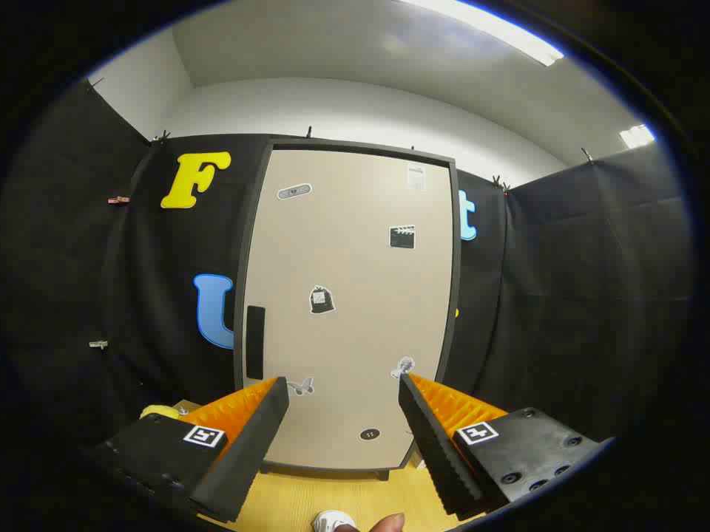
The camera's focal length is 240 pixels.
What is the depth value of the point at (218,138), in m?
0.842 metres.
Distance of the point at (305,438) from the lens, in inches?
13.9 inches.
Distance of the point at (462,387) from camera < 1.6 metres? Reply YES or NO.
YES.
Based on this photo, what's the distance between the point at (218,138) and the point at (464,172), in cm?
123.9 centimetres.
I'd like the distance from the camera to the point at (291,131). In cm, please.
95.6 centimetres.
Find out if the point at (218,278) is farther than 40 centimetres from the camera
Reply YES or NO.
YES.
